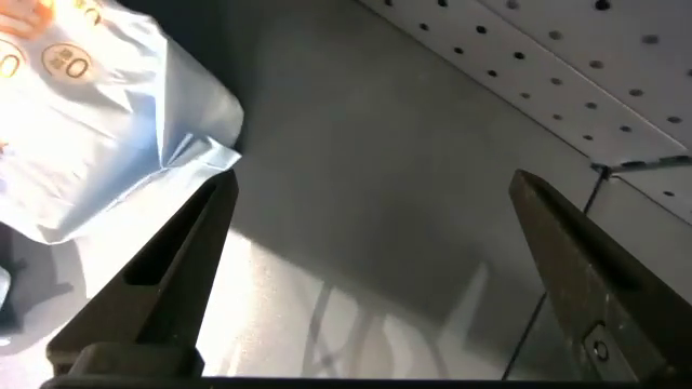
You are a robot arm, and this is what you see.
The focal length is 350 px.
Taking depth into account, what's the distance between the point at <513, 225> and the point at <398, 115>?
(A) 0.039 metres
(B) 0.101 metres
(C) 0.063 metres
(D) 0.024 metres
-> B
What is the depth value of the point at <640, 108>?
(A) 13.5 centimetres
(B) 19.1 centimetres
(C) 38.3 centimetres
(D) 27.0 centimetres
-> B
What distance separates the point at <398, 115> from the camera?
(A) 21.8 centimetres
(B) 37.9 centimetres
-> A
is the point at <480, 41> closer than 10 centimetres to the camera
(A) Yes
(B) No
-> B
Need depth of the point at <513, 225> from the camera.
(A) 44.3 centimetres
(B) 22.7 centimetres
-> B
